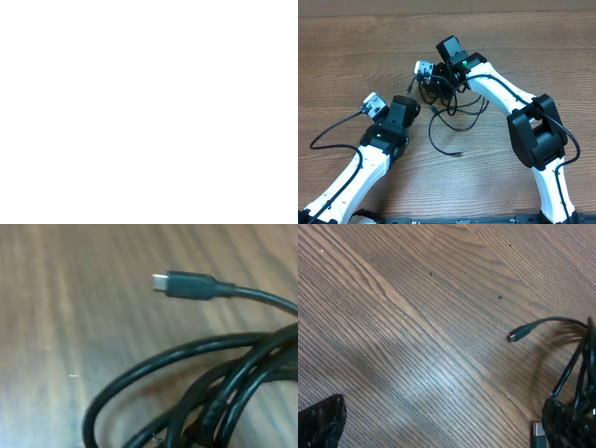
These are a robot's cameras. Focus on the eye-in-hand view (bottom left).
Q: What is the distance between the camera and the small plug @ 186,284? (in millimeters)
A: Around 157 millimeters.
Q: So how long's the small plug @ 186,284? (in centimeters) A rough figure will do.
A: Probably 4 centimeters.
